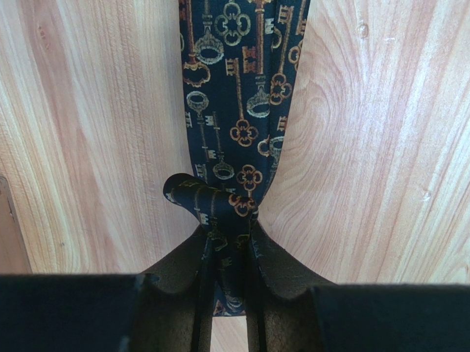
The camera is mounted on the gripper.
Operator: Forward distance along the tool axis, fingertips to the doubled fabric at column 242, row 34? In inches, please.
Robot: 0.8
